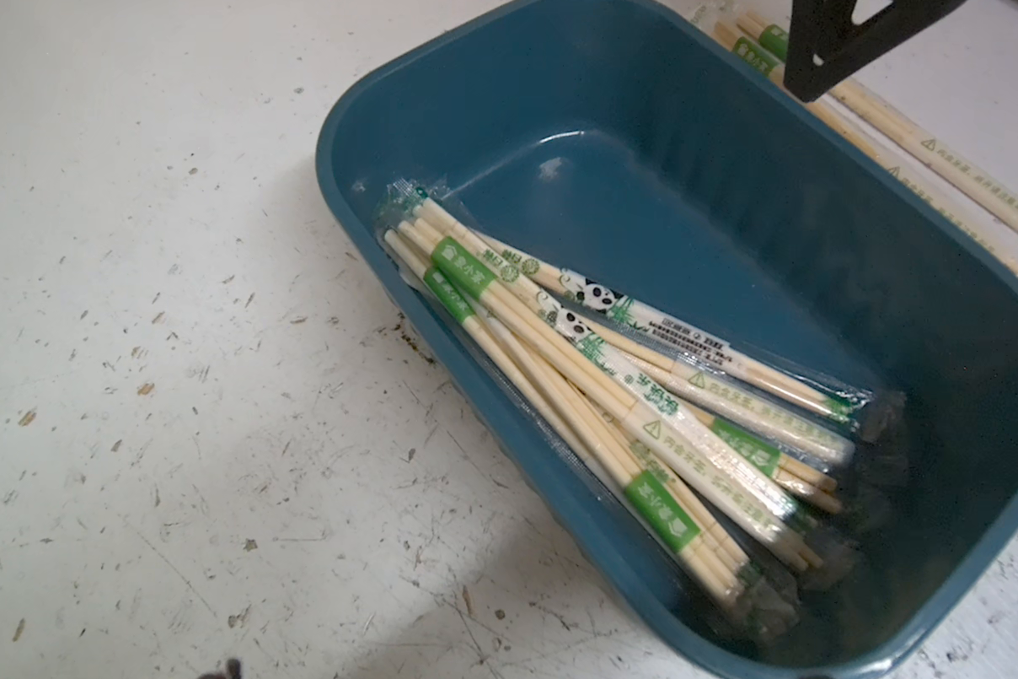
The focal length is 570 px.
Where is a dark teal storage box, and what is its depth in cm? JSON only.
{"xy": [595, 127], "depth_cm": 30.0}
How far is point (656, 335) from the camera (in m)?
0.24
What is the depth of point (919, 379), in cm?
22.5
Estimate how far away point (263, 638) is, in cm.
19.4
